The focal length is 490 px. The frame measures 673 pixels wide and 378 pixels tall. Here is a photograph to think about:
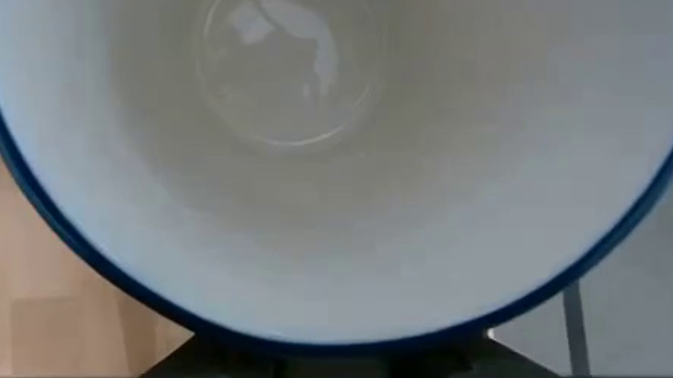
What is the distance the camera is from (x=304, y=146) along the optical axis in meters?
0.142

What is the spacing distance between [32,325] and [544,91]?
1.099ft

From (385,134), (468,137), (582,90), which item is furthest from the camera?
(385,134)

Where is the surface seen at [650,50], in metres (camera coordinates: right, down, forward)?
(0.043, -0.019, 0.073)

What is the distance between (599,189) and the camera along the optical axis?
7.2 centimetres

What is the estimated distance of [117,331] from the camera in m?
0.323

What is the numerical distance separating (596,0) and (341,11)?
77 millimetres

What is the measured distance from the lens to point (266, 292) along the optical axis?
73mm

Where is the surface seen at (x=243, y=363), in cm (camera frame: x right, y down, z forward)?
(-1.2, 2.3, 6.3)

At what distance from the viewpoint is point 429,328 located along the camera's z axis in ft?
0.213

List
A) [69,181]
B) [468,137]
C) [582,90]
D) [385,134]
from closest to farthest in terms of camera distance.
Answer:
1. [69,181]
2. [582,90]
3. [468,137]
4. [385,134]

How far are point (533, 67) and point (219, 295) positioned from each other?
6.7 centimetres

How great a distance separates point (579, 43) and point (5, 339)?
35.1 cm

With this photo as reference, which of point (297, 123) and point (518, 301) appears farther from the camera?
point (297, 123)

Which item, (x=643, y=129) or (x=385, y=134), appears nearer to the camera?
(x=643, y=129)

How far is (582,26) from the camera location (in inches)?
3.27

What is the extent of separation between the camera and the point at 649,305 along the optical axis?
0.562m

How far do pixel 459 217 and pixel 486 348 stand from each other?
0.083 feet

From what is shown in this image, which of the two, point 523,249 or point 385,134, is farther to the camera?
point 385,134

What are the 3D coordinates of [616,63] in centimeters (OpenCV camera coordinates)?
(4.1, -1.9, 7.7)

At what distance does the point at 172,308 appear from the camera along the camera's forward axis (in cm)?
6.0

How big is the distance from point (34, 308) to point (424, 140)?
30.4cm

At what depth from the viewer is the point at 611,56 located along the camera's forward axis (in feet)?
0.256
